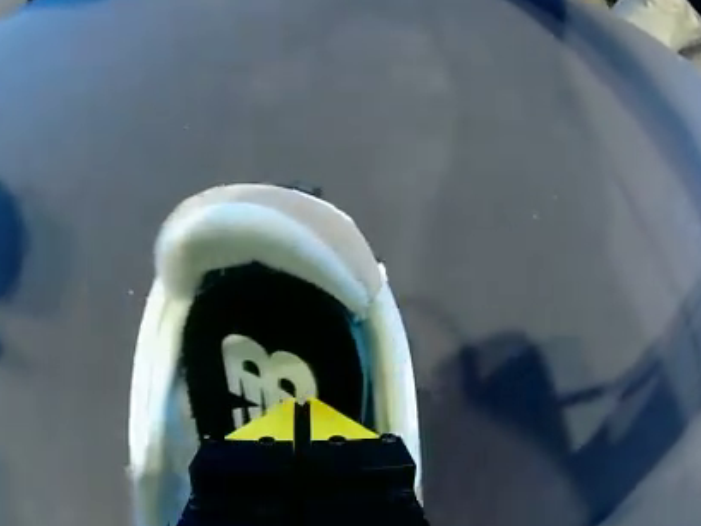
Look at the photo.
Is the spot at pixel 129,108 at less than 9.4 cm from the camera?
no
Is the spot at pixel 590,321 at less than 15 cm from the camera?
no
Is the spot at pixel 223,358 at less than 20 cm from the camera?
yes
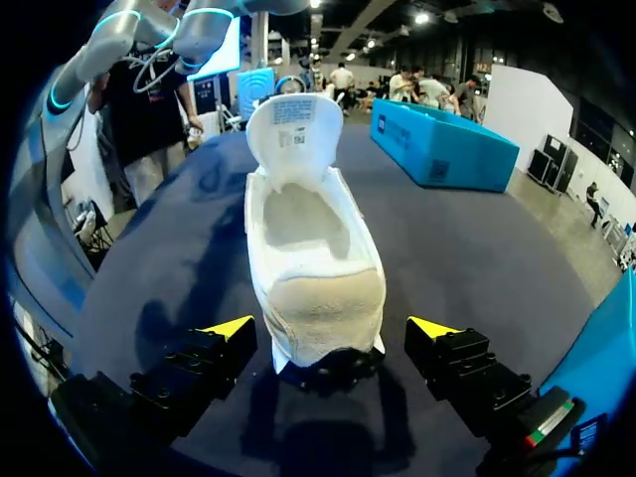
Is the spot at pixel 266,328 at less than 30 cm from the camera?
yes
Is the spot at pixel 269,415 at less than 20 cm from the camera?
yes
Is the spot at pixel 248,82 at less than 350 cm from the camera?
yes
